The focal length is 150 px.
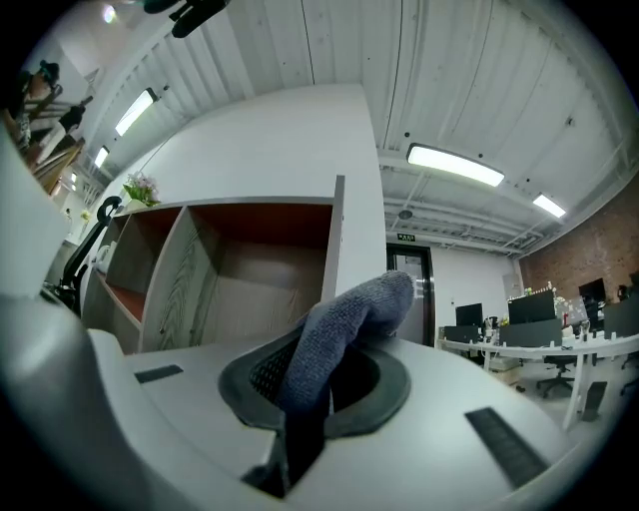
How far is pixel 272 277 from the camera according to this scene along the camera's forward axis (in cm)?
27.5

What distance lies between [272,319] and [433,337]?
309.0 cm

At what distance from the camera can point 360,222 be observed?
30.1cm

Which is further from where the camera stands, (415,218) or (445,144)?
(415,218)

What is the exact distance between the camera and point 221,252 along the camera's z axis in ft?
0.969

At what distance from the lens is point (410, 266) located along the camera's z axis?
112.64 inches

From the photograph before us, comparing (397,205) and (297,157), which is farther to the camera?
(397,205)

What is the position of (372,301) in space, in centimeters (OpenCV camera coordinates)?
(2.5, 2.4, 6.8)

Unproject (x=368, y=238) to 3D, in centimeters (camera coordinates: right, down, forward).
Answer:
(9.4, -2.6, 28.6)

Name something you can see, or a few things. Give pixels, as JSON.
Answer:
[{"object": "cloth", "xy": [339, 328]}]

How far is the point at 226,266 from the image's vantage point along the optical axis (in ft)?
0.966

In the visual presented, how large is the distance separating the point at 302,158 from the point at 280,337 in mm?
466

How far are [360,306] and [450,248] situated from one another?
12.457 ft

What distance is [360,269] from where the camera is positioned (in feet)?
0.862

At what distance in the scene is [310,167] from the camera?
385mm

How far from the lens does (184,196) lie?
1.376ft

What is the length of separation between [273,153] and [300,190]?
0.226 metres

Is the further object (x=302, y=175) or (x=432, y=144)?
(x=432, y=144)
